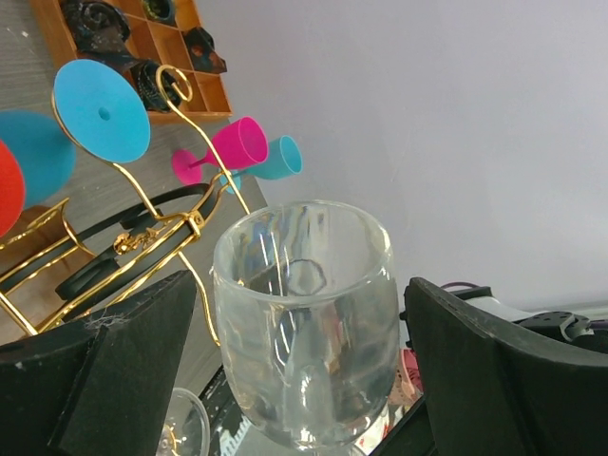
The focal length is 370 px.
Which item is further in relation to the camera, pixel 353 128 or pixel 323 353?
pixel 353 128

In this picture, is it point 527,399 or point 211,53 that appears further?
point 211,53

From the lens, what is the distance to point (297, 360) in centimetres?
10.9

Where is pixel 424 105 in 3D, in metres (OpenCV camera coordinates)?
(0.252, -0.262, 0.780)

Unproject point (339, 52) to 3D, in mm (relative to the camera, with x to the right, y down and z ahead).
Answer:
(75, -379, 790)

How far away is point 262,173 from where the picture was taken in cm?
75.4

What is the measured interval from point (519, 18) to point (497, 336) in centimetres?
79.1

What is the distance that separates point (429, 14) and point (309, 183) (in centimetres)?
44.5

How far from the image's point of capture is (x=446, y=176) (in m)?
0.825

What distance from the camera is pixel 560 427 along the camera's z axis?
0.063m

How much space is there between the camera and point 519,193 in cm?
79.1

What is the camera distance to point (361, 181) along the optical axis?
899 millimetres

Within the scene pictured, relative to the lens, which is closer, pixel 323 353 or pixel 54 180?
pixel 323 353

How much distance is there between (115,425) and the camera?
0.274 feet

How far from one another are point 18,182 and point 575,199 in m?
0.910

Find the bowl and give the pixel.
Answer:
(304, 323)

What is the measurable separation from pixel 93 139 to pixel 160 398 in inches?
8.20

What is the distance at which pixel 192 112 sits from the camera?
696 millimetres

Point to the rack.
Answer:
[142, 228]
